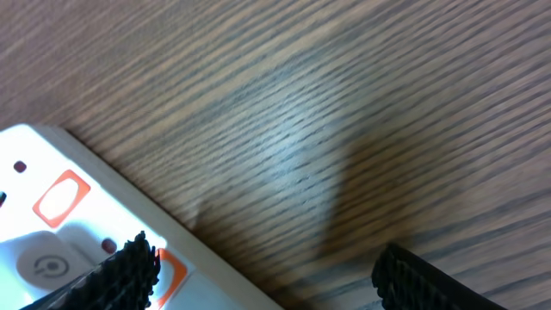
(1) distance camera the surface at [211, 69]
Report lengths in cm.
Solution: 12.8 cm
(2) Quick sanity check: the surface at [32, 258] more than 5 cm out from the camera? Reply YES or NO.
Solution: YES
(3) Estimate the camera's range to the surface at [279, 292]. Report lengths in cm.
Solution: 12.0 cm
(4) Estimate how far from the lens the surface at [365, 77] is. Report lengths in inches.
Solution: 4.5 in
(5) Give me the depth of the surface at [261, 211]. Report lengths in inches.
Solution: 4.8 in
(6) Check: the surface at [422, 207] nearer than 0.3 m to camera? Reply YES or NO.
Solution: YES
